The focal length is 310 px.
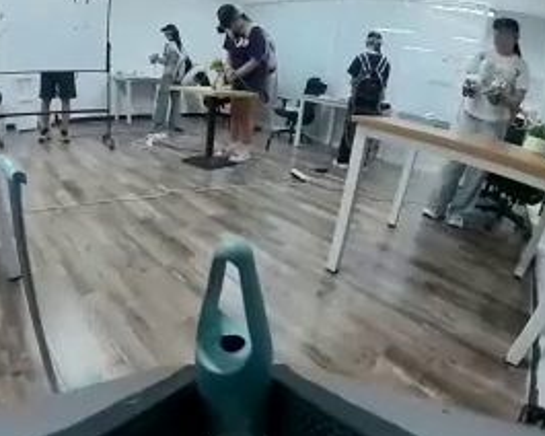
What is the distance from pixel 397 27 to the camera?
3.906m

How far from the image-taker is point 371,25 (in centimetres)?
412.9

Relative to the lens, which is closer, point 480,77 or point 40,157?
point 480,77

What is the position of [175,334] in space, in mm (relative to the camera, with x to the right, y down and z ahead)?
(-335, 412, 1022)

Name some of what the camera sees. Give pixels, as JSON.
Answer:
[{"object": "brush", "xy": [231, 432]}]

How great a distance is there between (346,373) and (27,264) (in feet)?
3.191

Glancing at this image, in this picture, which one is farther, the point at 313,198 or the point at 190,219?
the point at 313,198

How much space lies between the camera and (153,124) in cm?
471.6

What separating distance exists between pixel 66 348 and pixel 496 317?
6.103ft

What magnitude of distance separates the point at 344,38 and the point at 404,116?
3609 millimetres

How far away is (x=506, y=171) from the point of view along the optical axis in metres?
0.941

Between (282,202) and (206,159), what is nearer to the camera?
(282,202)

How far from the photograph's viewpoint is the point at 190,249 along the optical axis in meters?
1.530

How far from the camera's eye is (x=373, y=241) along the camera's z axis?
6.308 feet

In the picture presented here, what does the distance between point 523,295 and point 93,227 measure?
2.514 meters

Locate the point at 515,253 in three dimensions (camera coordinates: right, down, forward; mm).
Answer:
(1841, 274, 2060)

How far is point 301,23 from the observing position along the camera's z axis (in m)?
4.824

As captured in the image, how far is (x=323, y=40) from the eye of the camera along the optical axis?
15.250 feet
